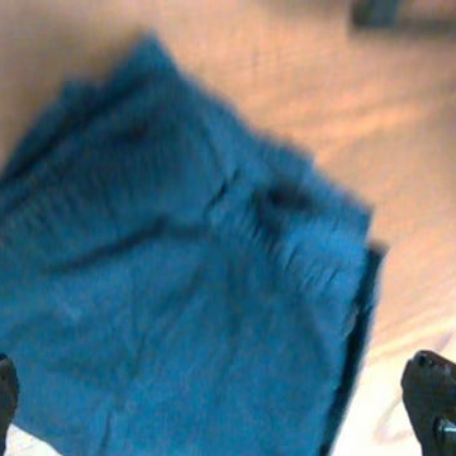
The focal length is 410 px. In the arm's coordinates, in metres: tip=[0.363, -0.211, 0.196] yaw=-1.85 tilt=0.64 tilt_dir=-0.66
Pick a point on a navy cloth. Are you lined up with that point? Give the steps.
Navy cloth: at (156, 264)
Going straight down, the gripper lands at: (134, 312)
Gap right in the picture ≈ 0.014 m
Gap up in the picture ≈ 0.033 m
Picture right, in the arm's axes = (cos(yaw), sin(yaw)) = (cos(-1.85), sin(-1.85)) = (-0.276, -0.961)
Picture up, in the arm's axes = (-sin(yaw), cos(yaw)) = (0.961, -0.276)
Move = gap right · picture right + gap up · picture up = 0.014 · (-0.276, -0.961) + 0.033 · (0.961, -0.276) = (0.028, -0.023) m
New position = tip + move = (0.363, -0.211) + (0.028, -0.023) = (0.391, -0.234) m
Distance to move = √(0.028² + (-0.023)²) = 0.036 m
Lined up (within 0.02 m)? 0.036 ≥ 0.02, so no
